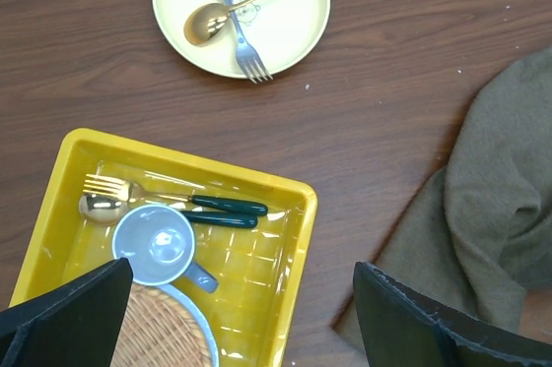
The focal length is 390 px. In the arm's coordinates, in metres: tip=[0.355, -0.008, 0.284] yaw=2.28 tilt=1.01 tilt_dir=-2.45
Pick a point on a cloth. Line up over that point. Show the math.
Cloth: at (482, 236)
Spot straight below the gripper: (239, 269)
Offset right in the image ≈ 0.266 m
Offset up in the image ≈ 0.037 m
Image right, in the arm's axes = (cos(yaw), sin(yaw)) = (cos(2.28), sin(2.28)) = (-0.651, 0.759)
Image up, in the arm's axes = (-sin(yaw), cos(yaw)) = (-0.759, -0.651)
Move = offset right × image right + offset up × image up = 0.266 × (-0.651, 0.759) + 0.037 × (-0.759, -0.651) = (-0.201, 0.178) m
New position = tip + move = (0.355, -0.008) + (-0.201, 0.178) = (0.154, 0.170) m
Distance to move = √((-0.201)² + 0.178²) = 0.268 m
Lined up already (within 0.02 m)? 0.268 ≥ 0.02, so no
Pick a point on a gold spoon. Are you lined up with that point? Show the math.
Gold spoon: at (206, 22)
Spot straight below the gripper: (239, 269)
Offset right in the image ≈ -0.042 m
Offset up in the image ≈ 0.277 m
Image right, in the arm's axes = (cos(yaw), sin(yaw)) = (cos(2.28), sin(2.28)) = (-0.651, 0.759)
Image up, in the arm's axes = (-sin(yaw), cos(yaw)) = (-0.759, -0.651)
Move = offset right × image right + offset up × image up = -0.042 × (-0.651, 0.759) + 0.277 × (-0.759, -0.651) = (-0.183, -0.212) m
New position = tip + move = (0.355, -0.008) + (-0.183, -0.212) = (0.172, -0.220) m
Distance to move = √((-0.183)² + (-0.212)²) = 0.280 m
Lined up (within 0.02 m)? 0.280 ≥ 0.02, so no
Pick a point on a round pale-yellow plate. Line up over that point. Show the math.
Round pale-yellow plate: at (285, 24)
Spot straight below the gripper: (239, 269)
Offset right in the image ≈ 0.049 m
Offset up in the image ≈ 0.283 m
Image right, in the arm's axes = (cos(yaw), sin(yaw)) = (cos(2.28), sin(2.28)) = (-0.651, 0.759)
Image up, in the arm's axes = (-sin(yaw), cos(yaw)) = (-0.759, -0.651)
Move = offset right × image right + offset up × image up = 0.049 × (-0.651, 0.759) + 0.283 × (-0.759, -0.651) = (-0.247, -0.147) m
New position = tip + move = (0.355, -0.008) + (-0.247, -0.147) = (0.108, -0.155) m
Distance to move = √((-0.247)² + (-0.147)²) = 0.287 m
Lined up already (within 0.02 m)? 0.287 ≥ 0.02, so no
